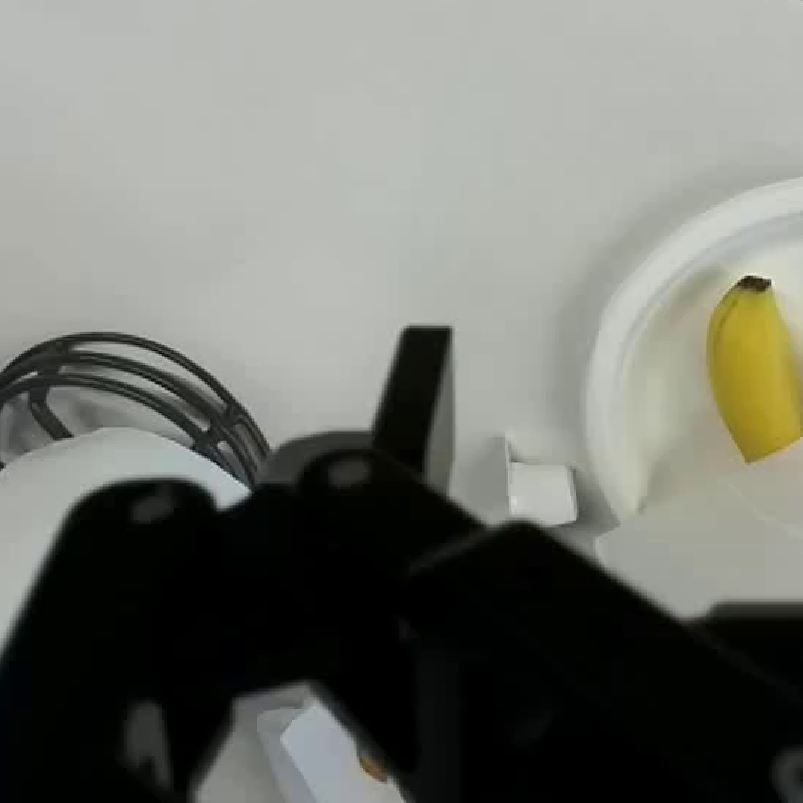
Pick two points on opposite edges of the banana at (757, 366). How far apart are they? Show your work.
Real size ≈ 3.6 cm
Endpoints: (710, 379), (794, 357)
Size in the image = sqrt((794 - 710)^2 + (379 - 357)^2) = 87 px
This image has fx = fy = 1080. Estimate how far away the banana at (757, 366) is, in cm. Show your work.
Distance = focal length * real size / size in the image = 1080 * 3.6 / 87 = 44.7 cm
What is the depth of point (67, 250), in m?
0.520
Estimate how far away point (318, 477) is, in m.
0.114
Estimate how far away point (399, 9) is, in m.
0.443
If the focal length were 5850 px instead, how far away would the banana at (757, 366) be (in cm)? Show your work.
Distance = focal length * real size / size in the image = 5850 * 3.6 / 87 = 242.1 cm
